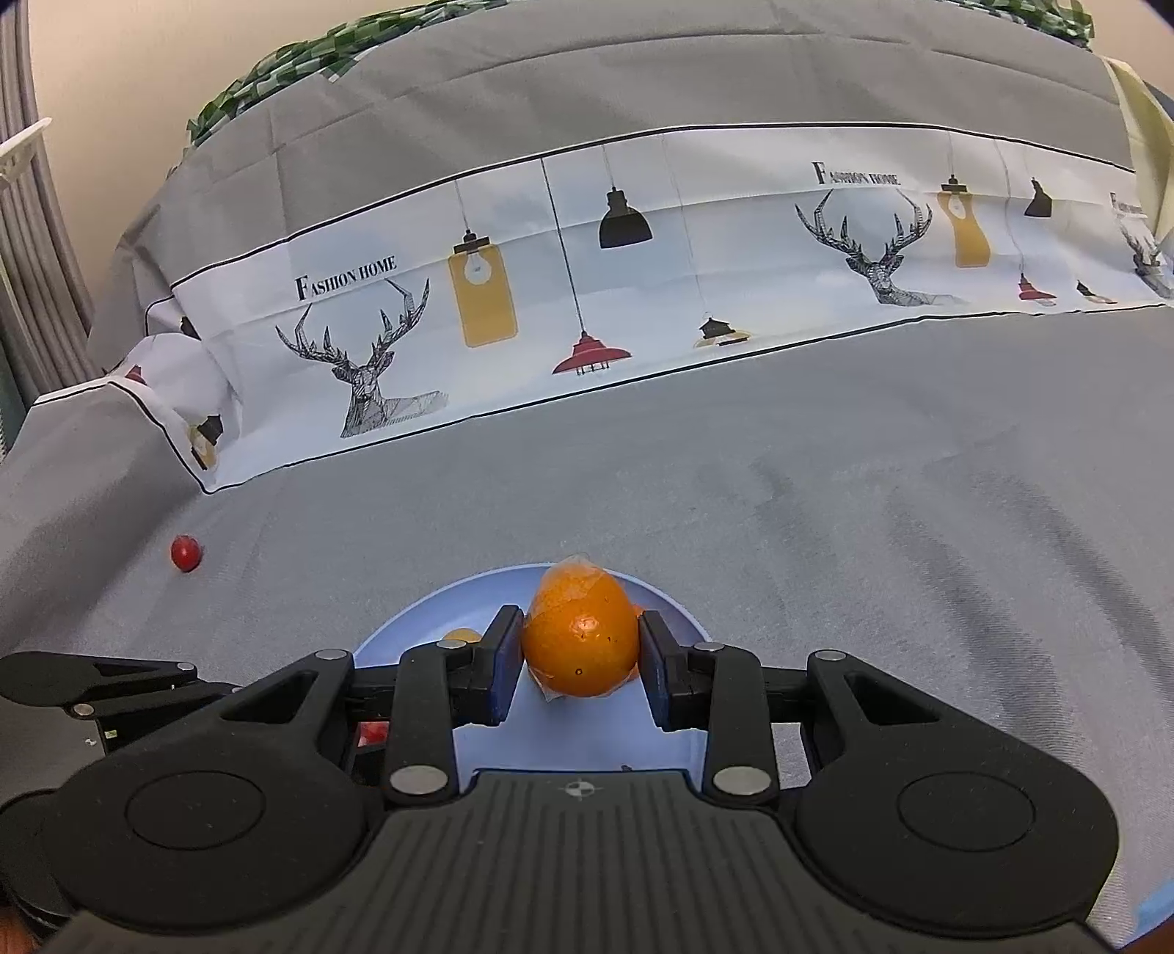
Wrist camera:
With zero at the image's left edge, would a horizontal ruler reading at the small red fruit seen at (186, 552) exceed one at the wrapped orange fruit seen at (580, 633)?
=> no
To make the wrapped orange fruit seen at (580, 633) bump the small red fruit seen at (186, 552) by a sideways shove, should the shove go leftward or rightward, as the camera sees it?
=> leftward
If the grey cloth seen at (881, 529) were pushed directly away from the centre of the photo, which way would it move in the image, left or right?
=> right
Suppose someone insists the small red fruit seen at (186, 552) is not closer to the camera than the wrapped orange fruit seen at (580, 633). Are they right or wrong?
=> right
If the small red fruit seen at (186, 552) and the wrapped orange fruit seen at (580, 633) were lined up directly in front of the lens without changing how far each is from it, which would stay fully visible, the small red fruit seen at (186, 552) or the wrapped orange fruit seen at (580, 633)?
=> the wrapped orange fruit
